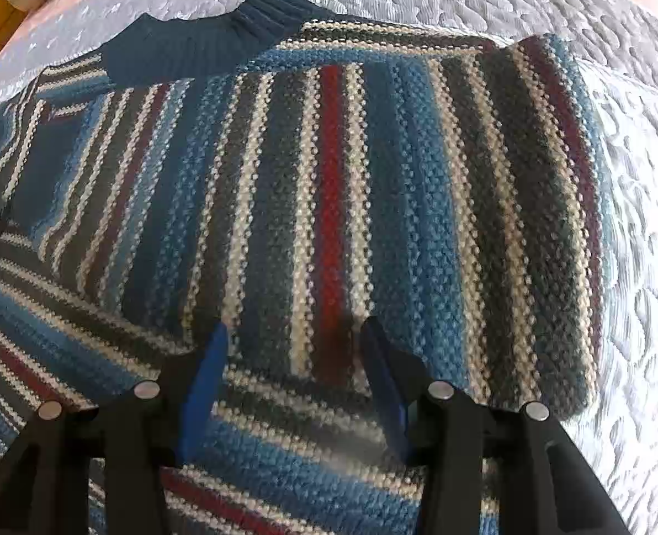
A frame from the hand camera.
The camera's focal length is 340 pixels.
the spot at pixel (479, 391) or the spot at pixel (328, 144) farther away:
The spot at pixel (328, 144)
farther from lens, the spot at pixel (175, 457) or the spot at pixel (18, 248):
The spot at pixel (18, 248)
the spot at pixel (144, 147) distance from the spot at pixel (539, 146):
0.200 meters
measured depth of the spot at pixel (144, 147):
0.164 meters
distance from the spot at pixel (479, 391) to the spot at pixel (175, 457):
0.105 meters
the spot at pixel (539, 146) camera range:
0.114 meters
